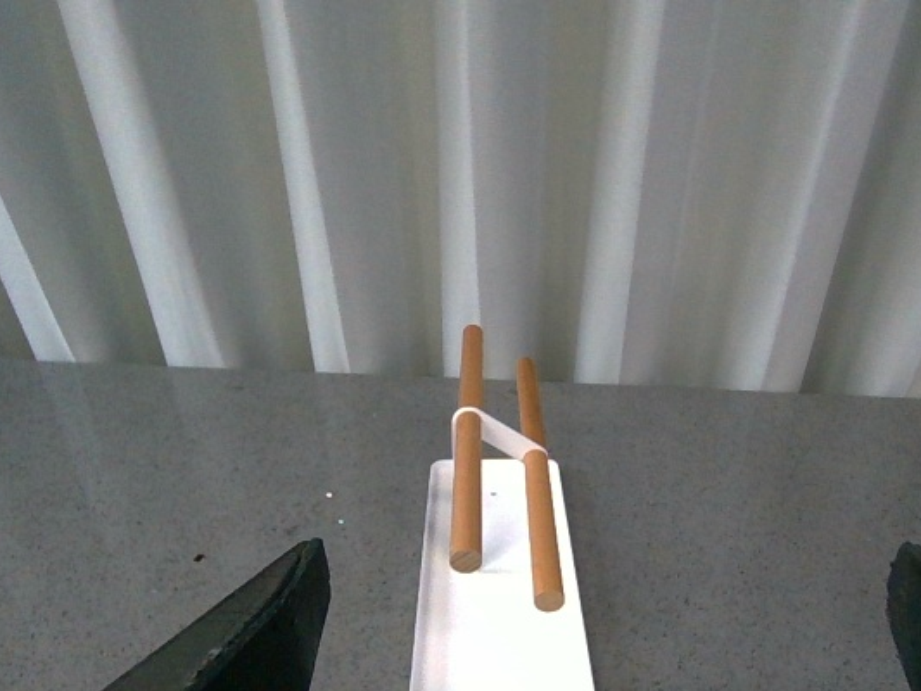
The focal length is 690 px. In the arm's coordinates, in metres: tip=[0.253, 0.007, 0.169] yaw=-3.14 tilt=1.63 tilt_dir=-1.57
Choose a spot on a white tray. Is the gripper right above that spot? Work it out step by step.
White tray: pixel (501, 676)
Where the gripper would land: below the picture
Error right in the picture ≈ -0.023 m
Error up in the picture ≈ 0.217 m
Picture right, in the arm's axes = (cos(yaw), sin(yaw)) = (cos(-3.14), sin(-3.14)) = (-1.000, -0.002)
Picture up, in the arm's axes = (-sin(yaw), cos(yaw)) = (0.002, -1.000)
Move = error right × picture right + error up × picture up = -0.023 × (-1.000, -0.002) + 0.217 × (0.002, -1.000) = (0.023, -0.217) m
New position = tip + move = (0.253, 0.007) + (0.023, -0.217) = (0.276, -0.210) m
Length of the move = √(0.023² + (-0.217)²) = 0.218 m
Lined up (within 0.02 m)? 0.218 ≥ 0.02, so no
